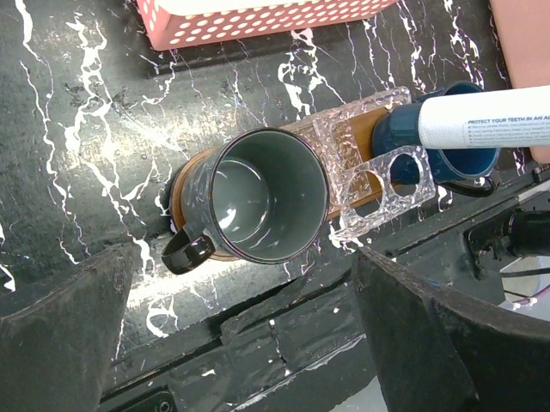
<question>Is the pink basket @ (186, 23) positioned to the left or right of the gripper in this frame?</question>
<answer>Pretty sure it's left.</answer>
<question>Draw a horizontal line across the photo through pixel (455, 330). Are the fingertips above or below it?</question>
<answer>In the photo, the fingertips are above pixel (455, 330).</answer>
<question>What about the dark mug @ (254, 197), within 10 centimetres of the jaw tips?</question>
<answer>Nope</answer>
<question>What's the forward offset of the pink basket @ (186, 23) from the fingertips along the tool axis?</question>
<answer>Something like 20.4 centimetres.</answer>
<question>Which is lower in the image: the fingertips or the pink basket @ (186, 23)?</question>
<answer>In the image, the fingertips appear lower than the pink basket @ (186, 23).</answer>
